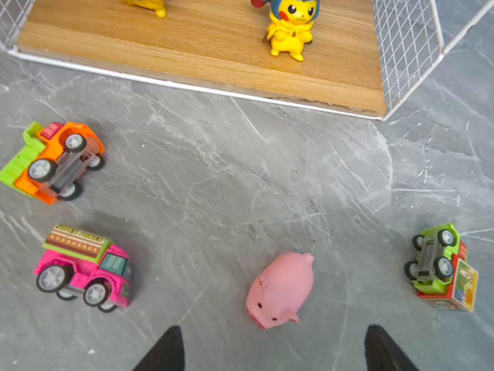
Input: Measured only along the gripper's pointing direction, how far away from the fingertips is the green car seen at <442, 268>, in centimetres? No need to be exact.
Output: 8
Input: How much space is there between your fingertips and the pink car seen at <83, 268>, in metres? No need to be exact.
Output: 0.12
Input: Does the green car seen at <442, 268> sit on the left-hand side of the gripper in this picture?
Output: Nope.
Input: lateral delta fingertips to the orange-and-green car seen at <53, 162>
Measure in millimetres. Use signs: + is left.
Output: 125
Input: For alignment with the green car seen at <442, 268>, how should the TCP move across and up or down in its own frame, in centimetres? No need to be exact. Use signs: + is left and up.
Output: -11, -5
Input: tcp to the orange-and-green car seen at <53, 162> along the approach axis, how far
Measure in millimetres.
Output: 91
